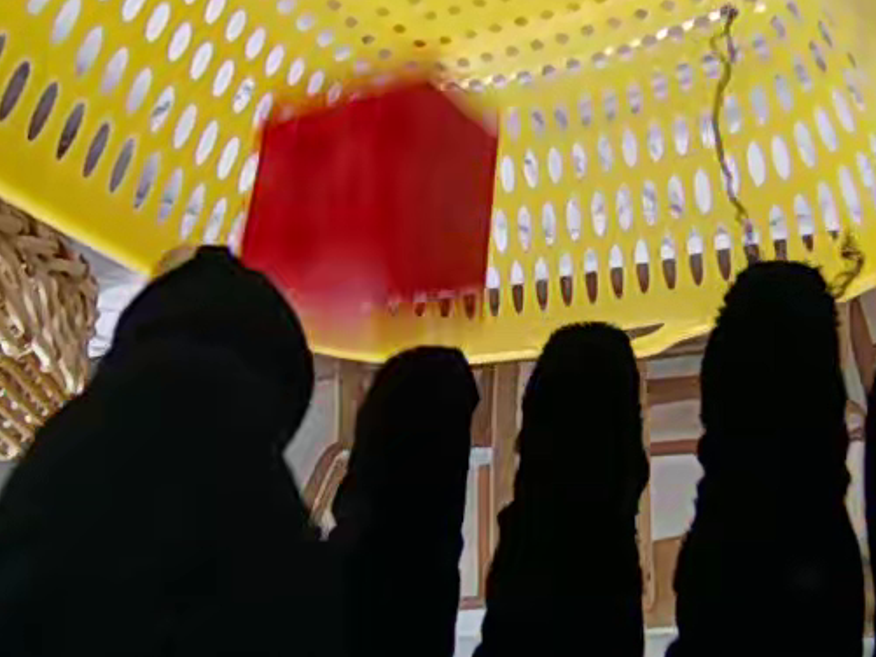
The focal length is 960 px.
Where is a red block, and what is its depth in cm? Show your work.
Pixel: (373, 194)
Edges: (253, 186), (491, 208)
Size in the image = sqrt((491 - 253)^2 + (208 - 186)^2) = 239 px
Actual size ≈ 5.6 cm
Distance = focal length * actual size / size in the image = 960 * 5.6 / 239 = 22.5 cm
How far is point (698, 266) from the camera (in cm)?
22.6
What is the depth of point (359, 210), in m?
0.209
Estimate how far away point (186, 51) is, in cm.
20.6
